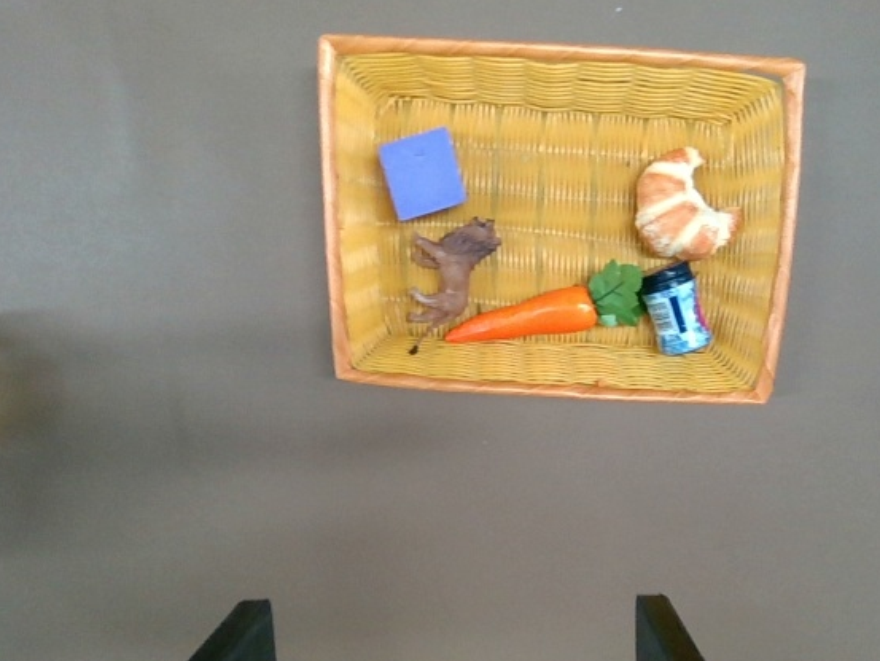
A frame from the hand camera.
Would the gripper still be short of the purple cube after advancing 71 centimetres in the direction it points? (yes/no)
No
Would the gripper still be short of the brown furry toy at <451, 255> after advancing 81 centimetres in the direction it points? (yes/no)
No
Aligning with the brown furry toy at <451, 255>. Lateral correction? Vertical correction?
Left by 2.9 centimetres and up by 12.7 centimetres
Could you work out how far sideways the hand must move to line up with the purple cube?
Left by 5.2 centimetres
